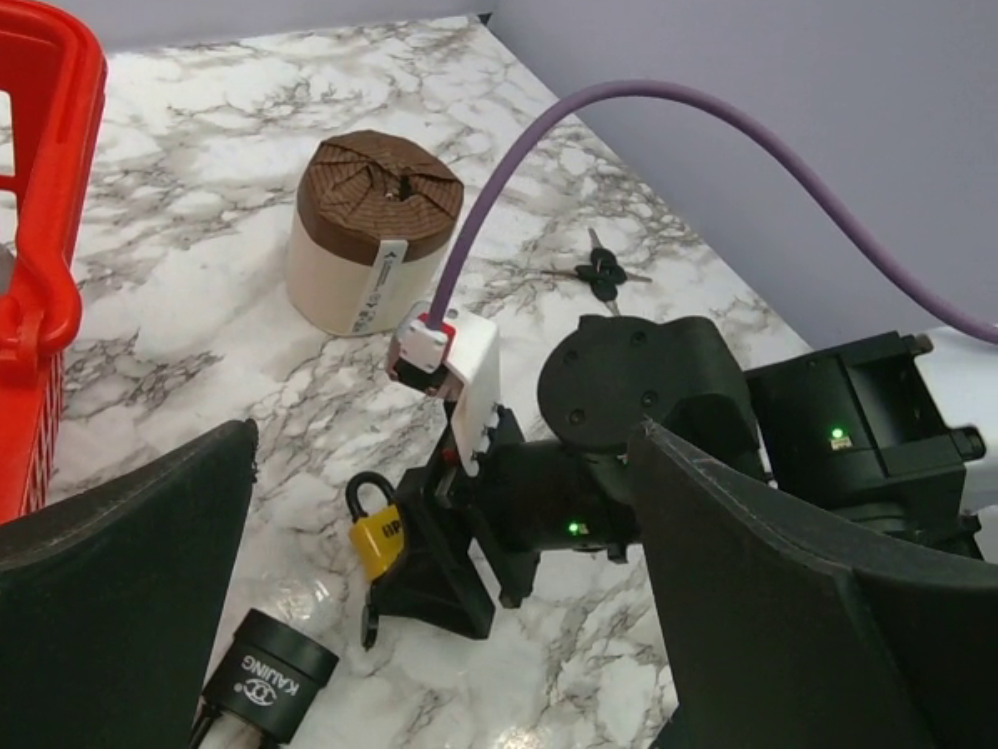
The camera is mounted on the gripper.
### Does the red basket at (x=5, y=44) lie on the left-hand or right-hand side of the gripper?
left

### Is the red basket still farther away than 30 centimetres along the line the tool tip is pointing? Return a boolean.
false

### How far away does the yellow-bodied padlock sit from the point where this was shot?
38.4 centimetres

### In the left-right direction, how far is the yellow-bodied padlock from the fingers?
4.8 centimetres to the left

